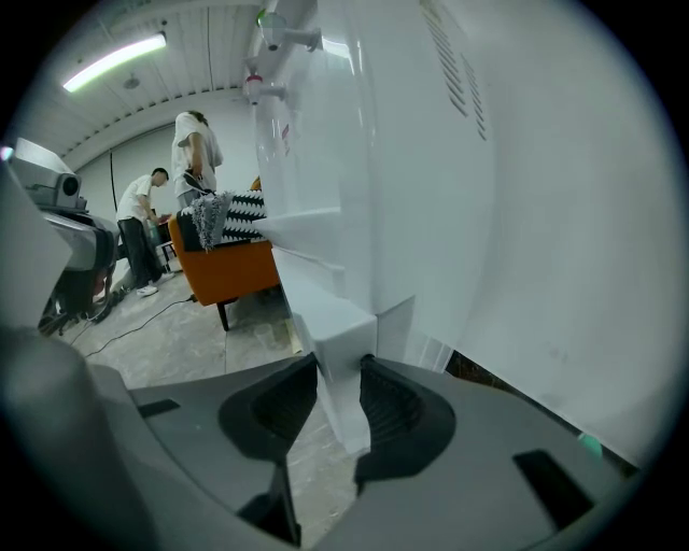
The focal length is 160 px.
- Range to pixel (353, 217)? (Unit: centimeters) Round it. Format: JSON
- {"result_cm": 9}
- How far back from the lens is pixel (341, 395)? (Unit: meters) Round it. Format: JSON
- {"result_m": 0.10}
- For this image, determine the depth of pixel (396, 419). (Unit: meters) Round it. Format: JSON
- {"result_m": 0.06}
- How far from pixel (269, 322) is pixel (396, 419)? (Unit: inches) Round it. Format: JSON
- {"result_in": 29}
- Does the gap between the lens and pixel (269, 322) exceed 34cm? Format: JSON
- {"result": true}
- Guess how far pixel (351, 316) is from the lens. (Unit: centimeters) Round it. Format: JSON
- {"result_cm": 10}
